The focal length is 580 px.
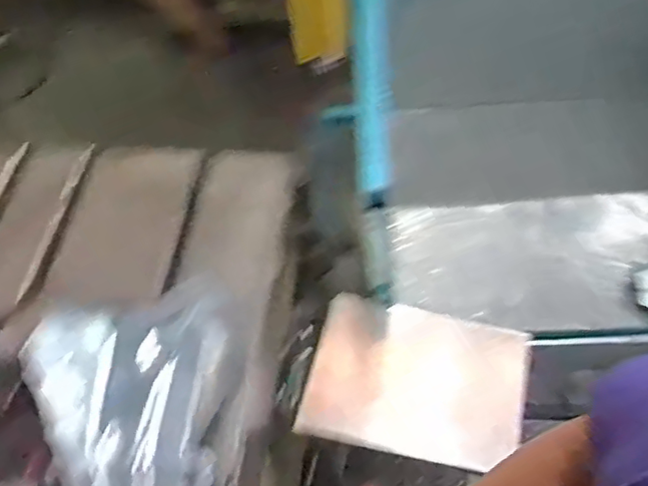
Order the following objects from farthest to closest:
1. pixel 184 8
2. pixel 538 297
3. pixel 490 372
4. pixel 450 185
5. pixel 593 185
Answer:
pixel 184 8 > pixel 450 185 > pixel 593 185 > pixel 538 297 > pixel 490 372

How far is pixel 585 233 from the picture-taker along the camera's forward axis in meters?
1.209

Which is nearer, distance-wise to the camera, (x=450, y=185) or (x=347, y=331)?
(x=347, y=331)

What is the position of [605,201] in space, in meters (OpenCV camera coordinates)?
(0.608, -0.089, 1.210)

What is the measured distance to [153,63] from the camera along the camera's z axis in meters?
2.539

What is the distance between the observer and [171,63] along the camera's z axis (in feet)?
8.349

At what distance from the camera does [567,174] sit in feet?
5.062

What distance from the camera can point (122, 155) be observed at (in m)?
0.852

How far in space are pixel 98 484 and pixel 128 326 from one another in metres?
0.143

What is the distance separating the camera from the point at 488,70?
1.426 meters

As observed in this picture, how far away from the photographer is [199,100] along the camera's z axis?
2.610 metres

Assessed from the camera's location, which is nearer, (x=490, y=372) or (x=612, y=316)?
(x=490, y=372)

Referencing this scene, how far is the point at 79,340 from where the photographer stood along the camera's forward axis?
1.959ft

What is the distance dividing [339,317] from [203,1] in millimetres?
1825

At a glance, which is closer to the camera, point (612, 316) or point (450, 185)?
point (612, 316)

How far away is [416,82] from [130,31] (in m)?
1.390

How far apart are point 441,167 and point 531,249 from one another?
53.9cm

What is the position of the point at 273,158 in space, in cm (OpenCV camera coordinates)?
(-7.2, -12.2, 85.9)

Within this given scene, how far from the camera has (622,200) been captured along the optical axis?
1210 millimetres

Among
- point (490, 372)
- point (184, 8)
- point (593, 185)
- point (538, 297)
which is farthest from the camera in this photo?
point (184, 8)

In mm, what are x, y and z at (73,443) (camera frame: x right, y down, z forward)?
(-222, 179, 537)

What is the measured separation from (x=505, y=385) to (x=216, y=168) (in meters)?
0.555

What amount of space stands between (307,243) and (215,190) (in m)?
0.246
